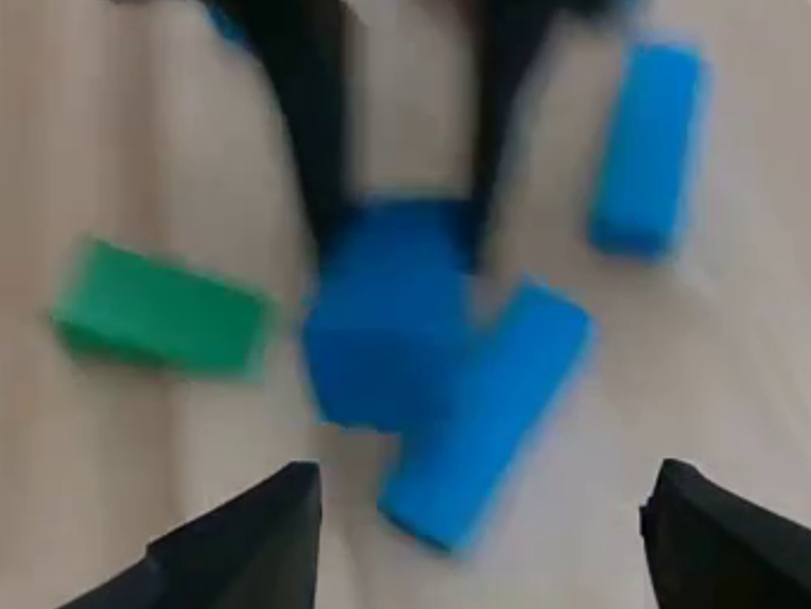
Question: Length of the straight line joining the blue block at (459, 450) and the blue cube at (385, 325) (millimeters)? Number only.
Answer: 57

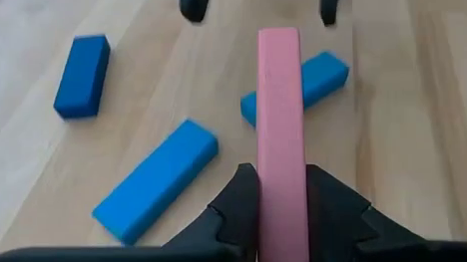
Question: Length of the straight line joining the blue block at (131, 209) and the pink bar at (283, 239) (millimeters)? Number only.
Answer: 104

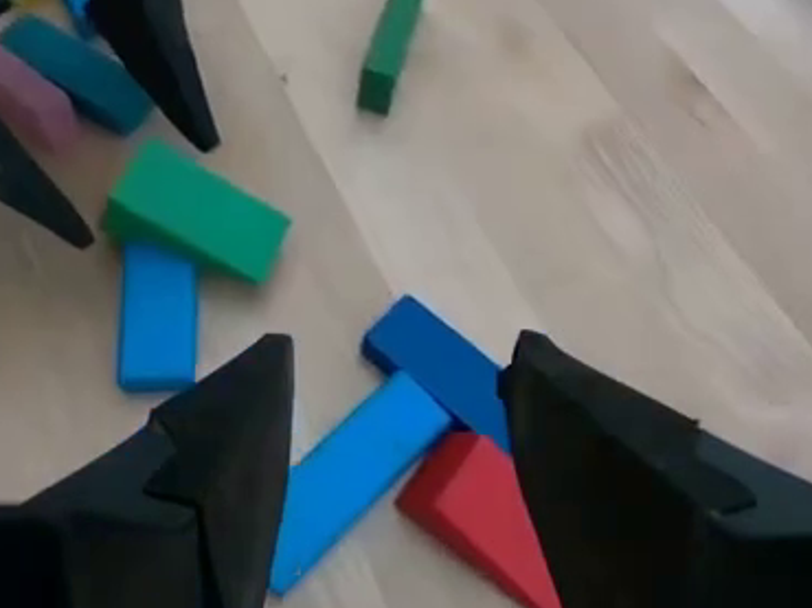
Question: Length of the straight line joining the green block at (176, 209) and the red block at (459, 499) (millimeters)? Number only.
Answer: 131

